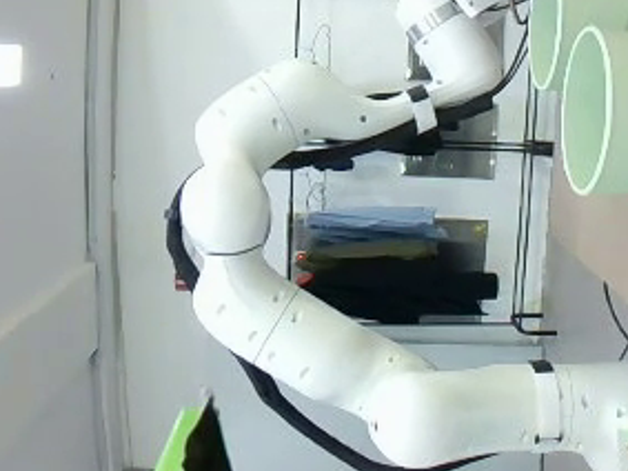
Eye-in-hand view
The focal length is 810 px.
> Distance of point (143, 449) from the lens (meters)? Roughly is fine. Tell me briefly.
It's about 4.6 m away.
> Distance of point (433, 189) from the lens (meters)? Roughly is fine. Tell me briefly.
It's about 4.0 m away.
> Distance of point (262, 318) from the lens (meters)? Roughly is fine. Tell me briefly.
It's about 0.9 m away.
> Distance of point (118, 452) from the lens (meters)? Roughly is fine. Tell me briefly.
It's about 4.5 m away.
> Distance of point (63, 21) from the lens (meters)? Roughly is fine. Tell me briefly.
It's about 3.7 m away.
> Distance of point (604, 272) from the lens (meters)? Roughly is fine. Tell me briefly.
It's about 0.8 m away.
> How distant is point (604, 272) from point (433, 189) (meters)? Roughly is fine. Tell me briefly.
Looks like 3.1 m.
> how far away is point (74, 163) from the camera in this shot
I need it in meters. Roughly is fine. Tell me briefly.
4.1 m, roughly.
